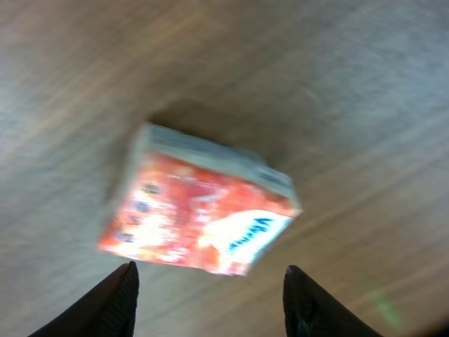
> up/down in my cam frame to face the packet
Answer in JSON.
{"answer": "up"}
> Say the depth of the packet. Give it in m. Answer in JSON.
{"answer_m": 0.115}
